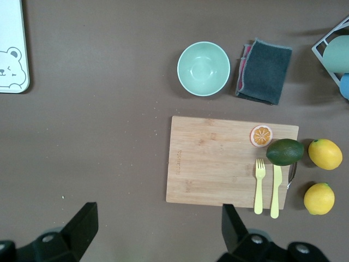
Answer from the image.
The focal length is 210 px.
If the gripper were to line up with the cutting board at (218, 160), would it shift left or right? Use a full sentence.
Measured against the claw, the cutting board at (218, 160) lies right.
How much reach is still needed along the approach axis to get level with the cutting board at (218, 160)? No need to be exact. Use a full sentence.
Depth-wise, along the approach, the cutting board at (218, 160) lies in front of the fingers by 0.39 m.
